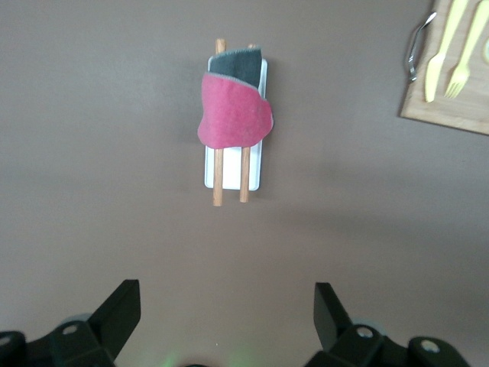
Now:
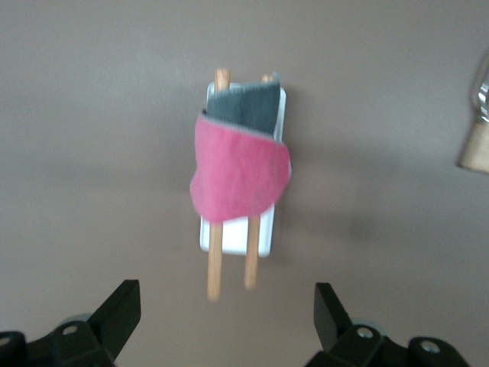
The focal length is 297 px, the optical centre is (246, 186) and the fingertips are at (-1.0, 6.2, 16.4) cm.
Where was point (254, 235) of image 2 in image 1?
[246, 160]
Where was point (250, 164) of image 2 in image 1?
[241, 105]
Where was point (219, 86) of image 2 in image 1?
[218, 51]
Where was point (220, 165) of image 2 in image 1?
[220, 105]
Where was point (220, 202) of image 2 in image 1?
[221, 132]
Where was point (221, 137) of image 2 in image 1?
[221, 84]
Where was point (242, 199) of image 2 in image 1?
[236, 131]
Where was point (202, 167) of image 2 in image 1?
[208, 108]
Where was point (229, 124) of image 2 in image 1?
[226, 76]
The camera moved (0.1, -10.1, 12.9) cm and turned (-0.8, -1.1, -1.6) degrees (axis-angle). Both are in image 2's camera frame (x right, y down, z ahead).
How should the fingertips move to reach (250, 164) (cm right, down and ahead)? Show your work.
Match in image 1: (241, 105)
Lens distortion: small
Corrected for the turn = (241, 105) rotated by (0.8, 1.1, 1.6) degrees = (249, 101)
Shift in y = 101 − 164 = -63 px
Pixels from centre = 101 − 186 = -85 px
Depth = (focal length × move down − pixels from centre × move ahead) / shift = (297 × (-10.1) − (-85) × 12.9) / (-63) = (-2999.7 − (-1096.5)) / (-63) = -1903.2 / (-63) = 30.2 cm
Right of the camera = (x − centre x) × depth / focal length = (250 − 246) × 30.2 / 297 = 0.4 cm
Down from the camera = (y − centre y) × depth / focal length = (164 − 186) × 30.2 / 297 = -2.2 cm
Offset = (right, down, depth) − fingertips = (0.4, -2.2, 30.2) − (-1.0, 6.2, 16.4) = (1.4, -8.4, 13.8) cm
Is that point where the fingertips would close? no
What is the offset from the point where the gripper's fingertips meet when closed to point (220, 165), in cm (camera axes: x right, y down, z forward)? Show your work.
Match in image 1: (220, 105)
Lens distortion: small
Corrected for the turn = (220, 105) rotated by (0.8, 1.1, 1.6) degrees = (228, 100)
Shift in y = 100 − 165 = -65 px
Pixels from centre = 100 − 186 = -86 px
Depth = (focal length × move down − pixels from centre × move ahead) / shift = (297 × (-10.1) − (-86) × 12.9) / (-65) = (-2999.7 − (-1109.4)) / (-65) = -1890.3 / (-65) = 29.1 cm
Right of the camera = (x − centre x) × depth / focal length = (220 − 246) × 29.1 / 297 = -2.5 cm
Down from the camera = (y − centre y) × depth / focal length = (165 − 186) × 29.1 / 297 = -2.1 cm
Offset = (right, down, depth) − fingertips = (-2.5, -2.1, 29.1) − (-1.0, 6.2, 16.4) = (-1.5, -8.3, 12.7) cm
Is that point where the fingertips would close? no
